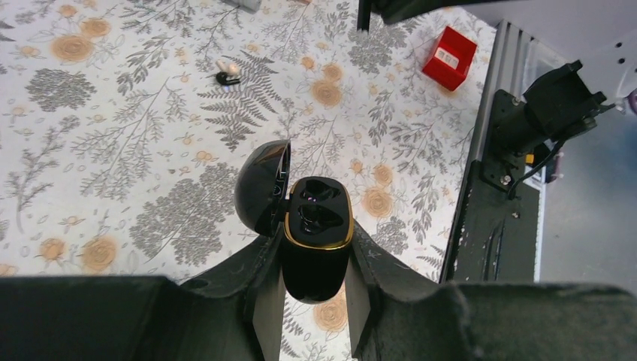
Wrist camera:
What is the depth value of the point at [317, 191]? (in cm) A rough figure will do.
13 centimeters
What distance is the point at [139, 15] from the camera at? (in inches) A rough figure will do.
17 inches
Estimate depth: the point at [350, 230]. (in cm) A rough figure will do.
11 centimeters
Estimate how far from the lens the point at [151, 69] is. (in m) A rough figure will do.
0.40 meters
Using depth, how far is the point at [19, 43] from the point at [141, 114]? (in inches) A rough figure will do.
6 inches
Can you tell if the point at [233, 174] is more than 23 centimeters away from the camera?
yes
